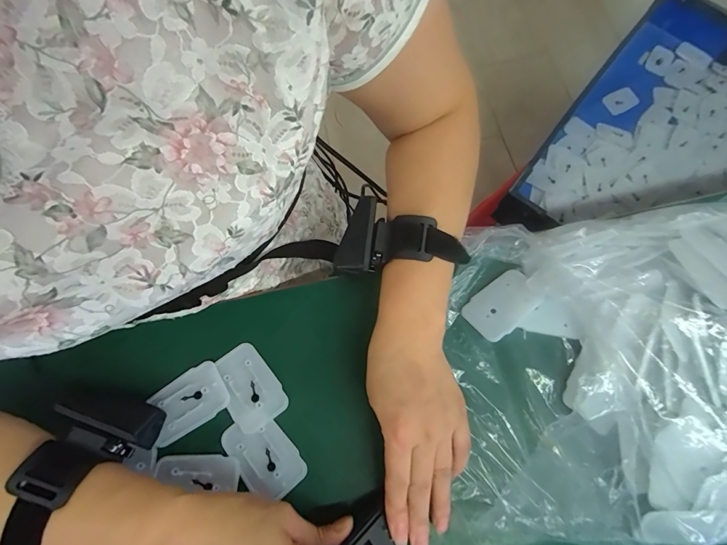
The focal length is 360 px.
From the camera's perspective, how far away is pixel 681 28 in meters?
0.72

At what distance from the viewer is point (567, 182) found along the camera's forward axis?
0.64 meters

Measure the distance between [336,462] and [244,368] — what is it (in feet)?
0.36

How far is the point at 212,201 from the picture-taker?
0.620ft

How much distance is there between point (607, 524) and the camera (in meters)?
0.28

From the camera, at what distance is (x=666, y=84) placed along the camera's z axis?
0.70 metres

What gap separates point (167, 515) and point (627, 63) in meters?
1.01

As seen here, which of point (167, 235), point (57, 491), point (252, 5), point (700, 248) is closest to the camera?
point (252, 5)

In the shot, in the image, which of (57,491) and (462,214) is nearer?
(57,491)

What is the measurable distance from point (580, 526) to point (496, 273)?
210 mm

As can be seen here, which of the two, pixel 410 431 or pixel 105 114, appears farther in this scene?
pixel 410 431

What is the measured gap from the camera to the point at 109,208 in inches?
6.60

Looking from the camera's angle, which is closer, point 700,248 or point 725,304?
point 725,304

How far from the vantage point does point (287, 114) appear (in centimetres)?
17.1

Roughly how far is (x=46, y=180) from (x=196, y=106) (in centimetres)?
7.0

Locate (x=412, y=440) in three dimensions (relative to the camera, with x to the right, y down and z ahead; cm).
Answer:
(3.4, 11.5, 24.9)

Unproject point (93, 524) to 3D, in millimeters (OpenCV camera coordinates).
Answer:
(-158, 148, 213)

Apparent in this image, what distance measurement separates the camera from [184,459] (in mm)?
295

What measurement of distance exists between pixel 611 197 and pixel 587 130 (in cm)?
14.9

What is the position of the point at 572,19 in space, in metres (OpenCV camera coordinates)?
(0.791, -0.957, 1.375)

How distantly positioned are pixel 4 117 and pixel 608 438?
1.330ft

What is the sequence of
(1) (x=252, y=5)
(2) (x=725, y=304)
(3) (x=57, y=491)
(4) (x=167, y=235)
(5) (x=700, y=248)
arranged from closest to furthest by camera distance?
(1) (x=252, y=5)
(4) (x=167, y=235)
(3) (x=57, y=491)
(2) (x=725, y=304)
(5) (x=700, y=248)

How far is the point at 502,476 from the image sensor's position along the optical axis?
29.4 cm
